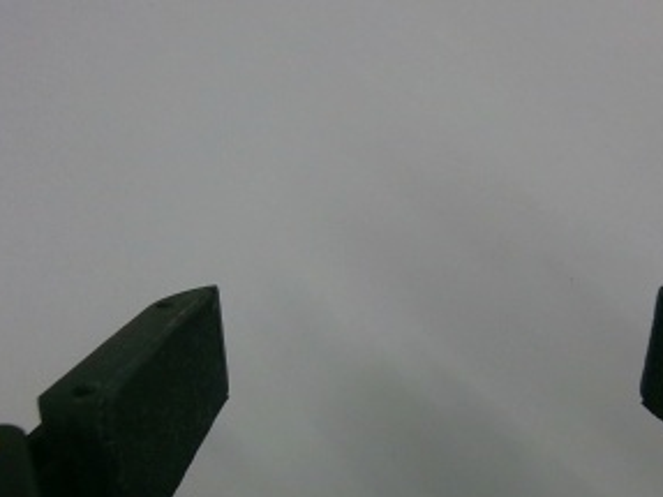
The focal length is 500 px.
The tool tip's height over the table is 3.7 centimetres.
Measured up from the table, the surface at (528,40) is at 0.0 centimetres.
